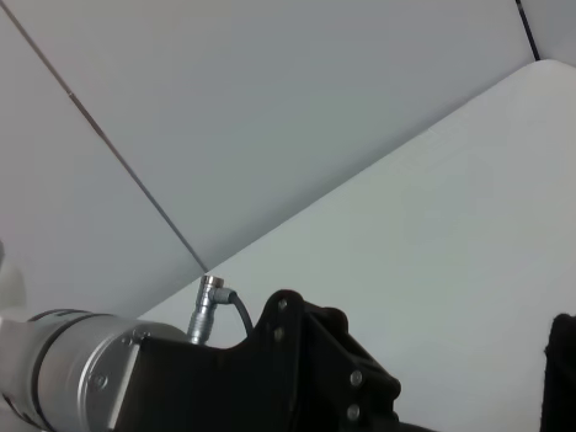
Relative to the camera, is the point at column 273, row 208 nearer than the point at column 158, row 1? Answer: nope
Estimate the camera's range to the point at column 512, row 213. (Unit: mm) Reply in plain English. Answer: The photo places the point at column 512, row 213 at a depth of 578mm.
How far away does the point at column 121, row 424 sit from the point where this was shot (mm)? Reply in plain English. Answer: The point at column 121, row 424 is at a depth of 218mm.
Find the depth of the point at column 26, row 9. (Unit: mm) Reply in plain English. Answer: In this image, the depth of the point at column 26, row 9 is roughly 601mm.
